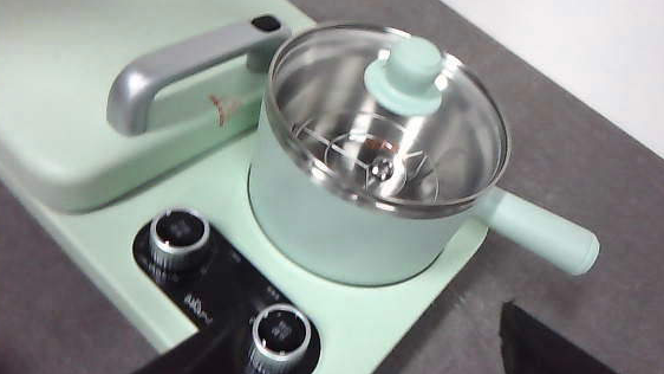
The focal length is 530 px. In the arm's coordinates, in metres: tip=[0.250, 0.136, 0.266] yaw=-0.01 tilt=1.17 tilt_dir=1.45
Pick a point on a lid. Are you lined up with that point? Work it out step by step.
Lid: pixel (415, 101)
Going straight down, the gripper lands: below the picture
Error right in the picture: about 0.040 m
Error up in the picture: about 0.191 m
Picture right, in the arm's axes = (cos(yaw), sin(yaw)) = (cos(-0.01), sin(-0.01)) = (1.000, -0.010)
Picture up, in the arm's axes = (-sin(yaw), cos(yaw)) = (0.010, 1.000)
Move = error right * picture right + error up * picture up = 0.040 * (1.000, -0.010) + 0.191 * (0.010, 1.000) = (0.042, 0.191) m
Goal = tip + move = (0.250, 0.136) + (0.042, 0.191) = (0.292, 0.327) m
Distance to move = sqrt(0.042^2 + 0.191^2) = 0.196 m
Lined up (within 0.02 m)? 0.196 >= 0.02, so no
